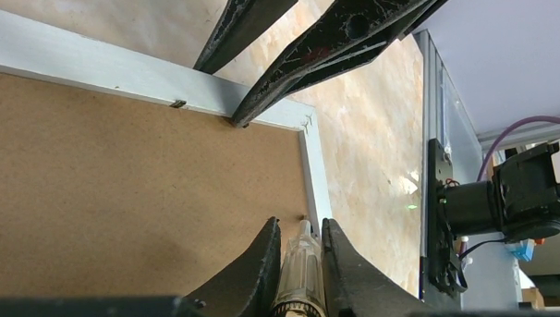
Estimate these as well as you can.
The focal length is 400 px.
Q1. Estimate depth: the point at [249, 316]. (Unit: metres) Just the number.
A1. 0.076

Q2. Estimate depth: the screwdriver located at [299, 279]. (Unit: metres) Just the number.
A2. 0.102

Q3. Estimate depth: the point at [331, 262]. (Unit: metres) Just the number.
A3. 0.104

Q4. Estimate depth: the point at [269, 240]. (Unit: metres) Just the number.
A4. 0.122

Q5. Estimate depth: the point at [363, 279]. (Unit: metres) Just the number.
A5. 0.091

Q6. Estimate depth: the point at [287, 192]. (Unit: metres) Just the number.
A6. 0.219

